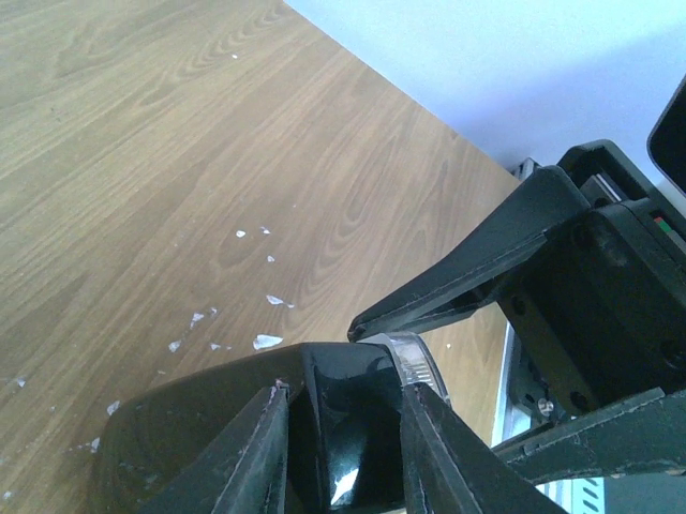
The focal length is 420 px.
Out of pixel (356, 281) and pixel (137, 334), which is closer in? -> Pixel (137, 334)
how far away is pixel (369, 245) from the camera in this shot
Report lengths in millimeters. -> Around 399 mm
Which is further off, pixel (638, 189) or pixel (492, 185)? -> Pixel (492, 185)
